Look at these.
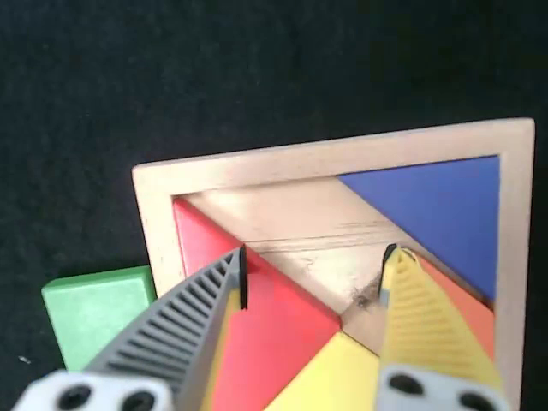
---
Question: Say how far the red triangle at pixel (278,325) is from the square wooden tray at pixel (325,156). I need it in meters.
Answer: 0.059 m

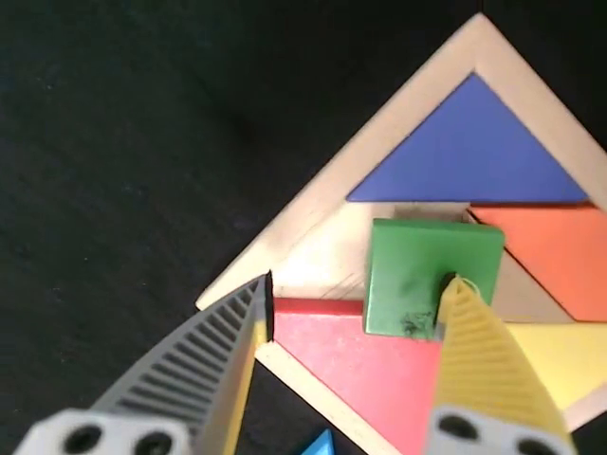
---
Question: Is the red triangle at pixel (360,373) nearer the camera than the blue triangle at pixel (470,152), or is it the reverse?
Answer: The blue triangle

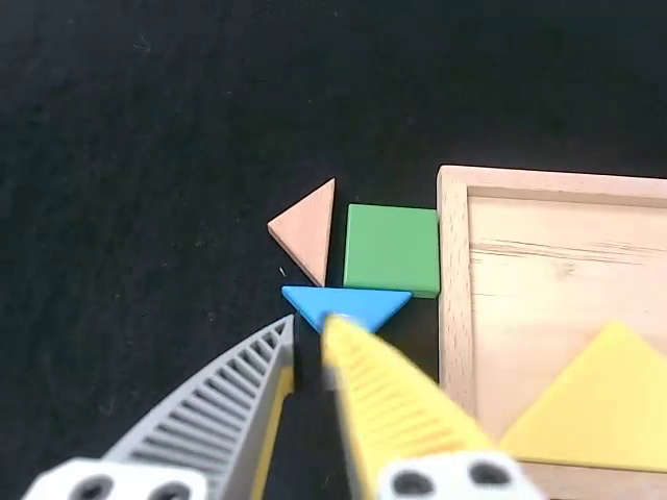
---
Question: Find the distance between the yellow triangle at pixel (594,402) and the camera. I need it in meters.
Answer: 0.160 m

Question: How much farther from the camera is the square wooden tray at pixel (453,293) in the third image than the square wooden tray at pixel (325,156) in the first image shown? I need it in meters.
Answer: 0.059 m

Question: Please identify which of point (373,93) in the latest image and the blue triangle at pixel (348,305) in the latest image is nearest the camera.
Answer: The blue triangle at pixel (348,305) in the latest image

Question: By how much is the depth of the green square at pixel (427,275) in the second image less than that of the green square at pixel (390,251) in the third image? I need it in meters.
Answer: 0.056 m

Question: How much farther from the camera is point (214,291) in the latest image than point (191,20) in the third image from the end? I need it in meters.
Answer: 0.066 m

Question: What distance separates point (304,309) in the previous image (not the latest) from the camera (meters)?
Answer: 0.142 m

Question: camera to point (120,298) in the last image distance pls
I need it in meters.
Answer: 0.176 m

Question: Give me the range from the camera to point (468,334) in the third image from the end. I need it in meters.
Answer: 0.089 m

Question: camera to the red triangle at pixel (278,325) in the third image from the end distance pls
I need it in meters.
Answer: 0.130 m

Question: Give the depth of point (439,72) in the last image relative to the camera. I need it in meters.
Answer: 0.226 m

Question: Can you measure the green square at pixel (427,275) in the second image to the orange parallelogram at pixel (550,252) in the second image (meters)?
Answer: 0.037 m

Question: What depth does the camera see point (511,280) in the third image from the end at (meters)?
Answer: 0.124 m

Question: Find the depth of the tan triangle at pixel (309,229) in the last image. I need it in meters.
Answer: 0.186 m

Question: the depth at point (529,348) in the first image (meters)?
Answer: 0.137 m

